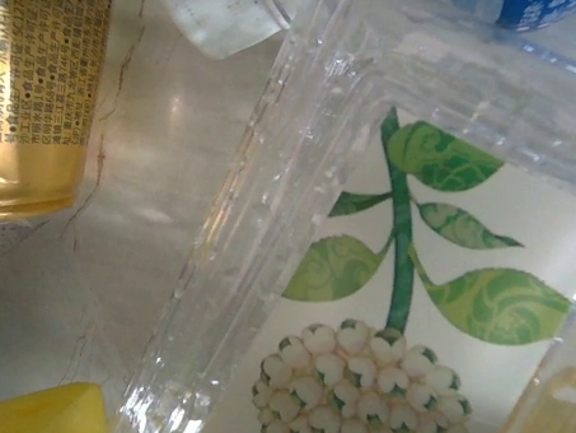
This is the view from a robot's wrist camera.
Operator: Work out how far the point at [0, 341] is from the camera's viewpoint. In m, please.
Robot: 0.137
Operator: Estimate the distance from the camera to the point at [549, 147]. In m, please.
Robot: 0.097
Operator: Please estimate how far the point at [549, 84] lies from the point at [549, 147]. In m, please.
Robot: 0.013
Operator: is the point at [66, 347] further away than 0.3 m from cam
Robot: No.
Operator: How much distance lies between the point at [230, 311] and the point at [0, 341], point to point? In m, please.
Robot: 0.075
